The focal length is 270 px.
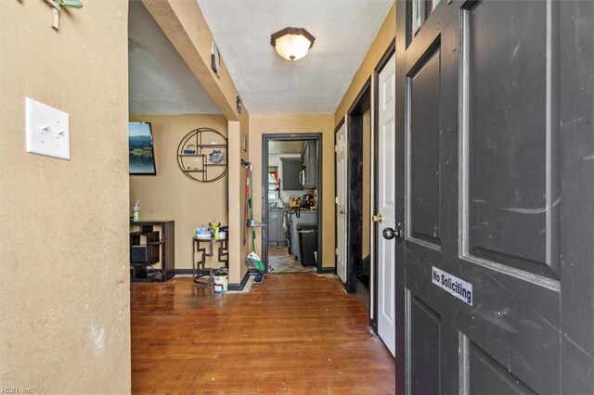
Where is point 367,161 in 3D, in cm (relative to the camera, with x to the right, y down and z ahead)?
(77, -39, 298)

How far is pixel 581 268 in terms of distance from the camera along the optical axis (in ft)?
1.40

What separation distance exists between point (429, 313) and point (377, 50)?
6.30ft

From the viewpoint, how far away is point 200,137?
3.91 metres

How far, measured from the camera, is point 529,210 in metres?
0.52

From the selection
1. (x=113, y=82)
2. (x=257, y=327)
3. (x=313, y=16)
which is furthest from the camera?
(x=257, y=327)

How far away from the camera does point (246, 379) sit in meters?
1.62

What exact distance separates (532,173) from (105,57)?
1.15 m

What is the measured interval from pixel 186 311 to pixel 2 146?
248 centimetres

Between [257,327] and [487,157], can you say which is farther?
[257,327]

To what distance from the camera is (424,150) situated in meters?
0.93

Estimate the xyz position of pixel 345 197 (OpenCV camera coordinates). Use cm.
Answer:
(58, 1, 319)

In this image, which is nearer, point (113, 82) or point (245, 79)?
point (113, 82)

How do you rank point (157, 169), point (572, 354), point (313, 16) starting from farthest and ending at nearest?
point (157, 169), point (313, 16), point (572, 354)

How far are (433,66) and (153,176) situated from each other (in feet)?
13.1

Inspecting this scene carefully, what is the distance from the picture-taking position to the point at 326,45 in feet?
7.21

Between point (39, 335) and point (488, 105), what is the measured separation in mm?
1154

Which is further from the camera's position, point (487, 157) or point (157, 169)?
point (157, 169)

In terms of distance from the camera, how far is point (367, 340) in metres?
2.05

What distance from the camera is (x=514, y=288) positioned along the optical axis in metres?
0.55

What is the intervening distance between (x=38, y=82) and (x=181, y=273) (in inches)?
147

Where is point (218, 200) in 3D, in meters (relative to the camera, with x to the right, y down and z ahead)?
(-1.14, 0.05, 3.92)

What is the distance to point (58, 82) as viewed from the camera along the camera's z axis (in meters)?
0.67
